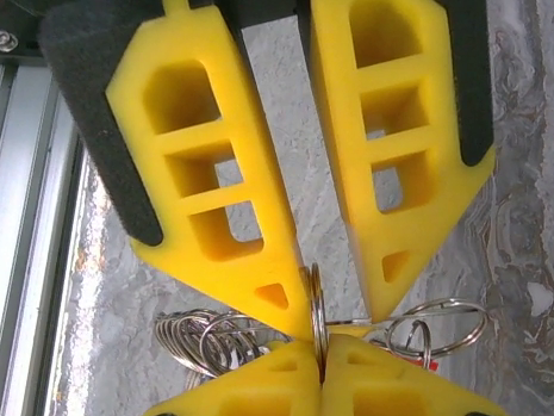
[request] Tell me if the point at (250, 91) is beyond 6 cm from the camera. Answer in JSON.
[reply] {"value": true}
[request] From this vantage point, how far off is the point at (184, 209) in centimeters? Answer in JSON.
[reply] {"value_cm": 7.8}
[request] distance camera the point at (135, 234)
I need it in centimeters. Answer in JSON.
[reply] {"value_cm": 8.0}
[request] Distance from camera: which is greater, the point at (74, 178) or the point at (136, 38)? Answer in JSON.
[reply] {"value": "point at (74, 178)"}
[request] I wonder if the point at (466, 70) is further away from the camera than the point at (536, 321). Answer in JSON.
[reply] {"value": false}
